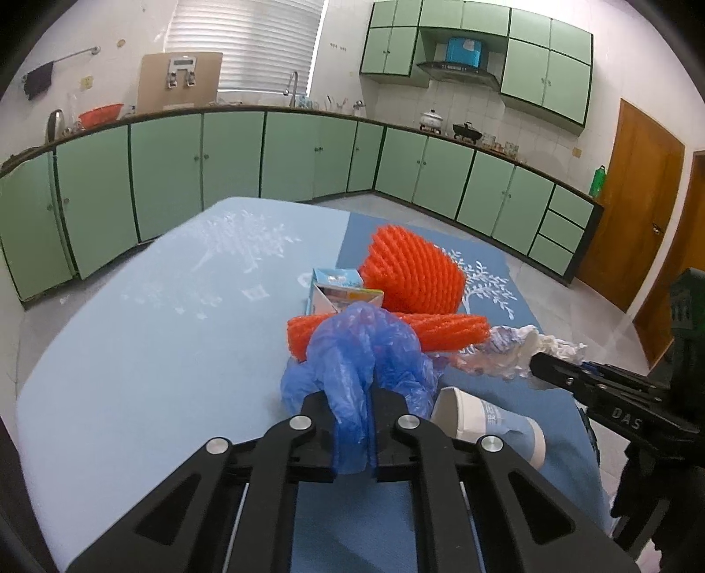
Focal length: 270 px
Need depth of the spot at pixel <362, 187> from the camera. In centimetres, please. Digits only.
248.0
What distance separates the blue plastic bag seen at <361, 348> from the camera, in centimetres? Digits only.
9.6
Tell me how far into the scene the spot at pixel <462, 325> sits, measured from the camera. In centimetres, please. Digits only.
15.4
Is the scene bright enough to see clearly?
Yes, the room is well lit.
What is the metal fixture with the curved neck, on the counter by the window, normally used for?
Running water into a sink.
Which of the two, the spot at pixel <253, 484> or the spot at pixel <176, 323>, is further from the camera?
spot at pixel <176, 323>
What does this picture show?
A black gripper holds a blue plastic bag over a blue table with other items on it, in a kitchen with green cabinets.
